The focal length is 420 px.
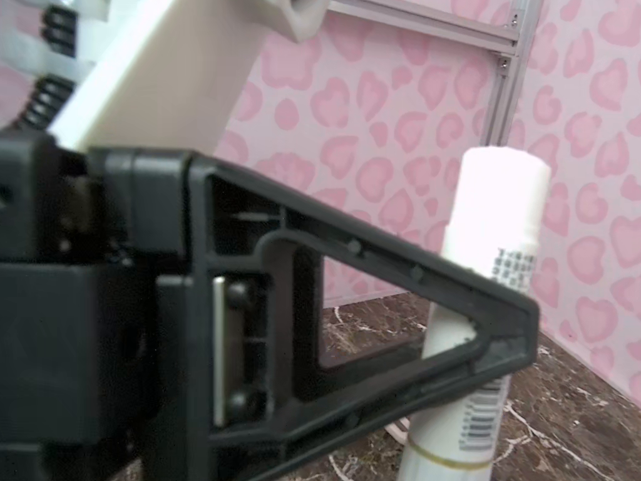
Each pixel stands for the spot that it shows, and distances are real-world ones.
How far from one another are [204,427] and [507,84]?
764 millimetres

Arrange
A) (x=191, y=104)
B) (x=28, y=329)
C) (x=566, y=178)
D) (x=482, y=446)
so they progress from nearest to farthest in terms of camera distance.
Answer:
(x=28, y=329) < (x=482, y=446) < (x=191, y=104) < (x=566, y=178)

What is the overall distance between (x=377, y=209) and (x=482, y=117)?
251 millimetres

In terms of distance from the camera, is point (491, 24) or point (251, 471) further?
point (491, 24)

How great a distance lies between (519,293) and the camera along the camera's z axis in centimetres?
9.0

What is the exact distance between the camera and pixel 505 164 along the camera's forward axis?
0.317 ft

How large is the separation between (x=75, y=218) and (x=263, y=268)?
0.03 m

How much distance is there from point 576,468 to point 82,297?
0.51 metres

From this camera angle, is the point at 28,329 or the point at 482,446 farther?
the point at 482,446

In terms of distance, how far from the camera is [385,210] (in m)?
0.74

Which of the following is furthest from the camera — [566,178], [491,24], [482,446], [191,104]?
[491,24]

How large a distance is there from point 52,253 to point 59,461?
0.03 meters

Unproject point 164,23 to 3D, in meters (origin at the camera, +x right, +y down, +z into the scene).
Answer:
(-0.031, -0.042, 0.105)

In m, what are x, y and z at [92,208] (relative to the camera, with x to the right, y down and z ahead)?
(-0.039, -0.005, 0.088)

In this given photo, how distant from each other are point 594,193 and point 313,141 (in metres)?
0.43

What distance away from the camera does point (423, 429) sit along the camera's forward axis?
0.339ft

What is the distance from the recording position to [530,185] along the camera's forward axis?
9.6cm

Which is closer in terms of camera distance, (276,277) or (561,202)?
(276,277)

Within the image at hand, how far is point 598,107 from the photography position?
580 mm

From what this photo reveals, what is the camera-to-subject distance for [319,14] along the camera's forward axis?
5.23 inches

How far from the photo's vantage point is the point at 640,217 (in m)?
0.52

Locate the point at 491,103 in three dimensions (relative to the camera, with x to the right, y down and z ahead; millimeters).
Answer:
(307, -229, 735)

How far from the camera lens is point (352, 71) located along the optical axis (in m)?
0.63
